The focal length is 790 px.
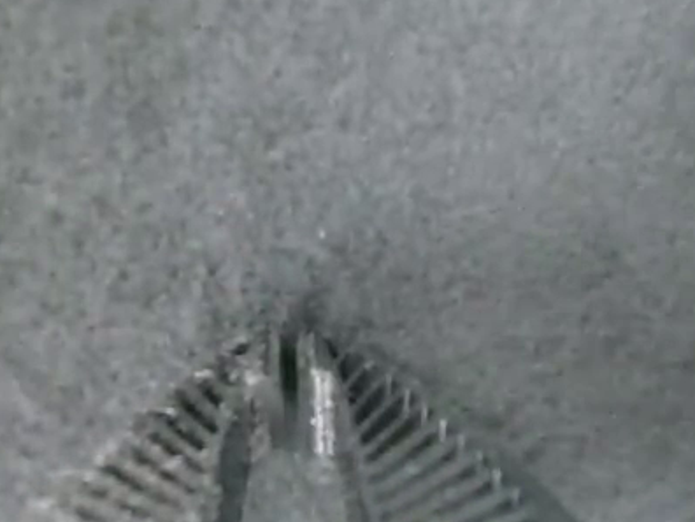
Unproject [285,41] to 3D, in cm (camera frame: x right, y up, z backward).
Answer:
(-0.8, 2.8, -10.1)

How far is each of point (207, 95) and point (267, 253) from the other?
0.023 m

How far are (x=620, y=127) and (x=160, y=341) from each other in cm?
7.0

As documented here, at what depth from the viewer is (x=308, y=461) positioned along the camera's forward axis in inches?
4.82

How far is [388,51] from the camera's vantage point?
0.333 feet

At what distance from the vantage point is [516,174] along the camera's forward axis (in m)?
0.107

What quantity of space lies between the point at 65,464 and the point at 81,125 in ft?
0.174

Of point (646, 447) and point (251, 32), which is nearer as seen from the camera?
point (251, 32)

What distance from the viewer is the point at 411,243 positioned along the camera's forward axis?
11.0 cm

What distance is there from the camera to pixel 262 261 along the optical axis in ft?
0.366

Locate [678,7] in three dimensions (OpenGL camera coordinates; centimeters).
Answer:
(4.1, 3.1, -9.9)

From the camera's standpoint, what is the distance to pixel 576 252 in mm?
110

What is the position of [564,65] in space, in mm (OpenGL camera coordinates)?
(28, 25, -102)

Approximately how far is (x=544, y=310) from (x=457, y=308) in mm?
12

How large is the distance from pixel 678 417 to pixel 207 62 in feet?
0.278

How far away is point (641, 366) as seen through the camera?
0.382 ft

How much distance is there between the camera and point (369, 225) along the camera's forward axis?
11.0 cm

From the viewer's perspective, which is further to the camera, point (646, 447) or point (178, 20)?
point (646, 447)

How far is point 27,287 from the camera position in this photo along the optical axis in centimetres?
11.4
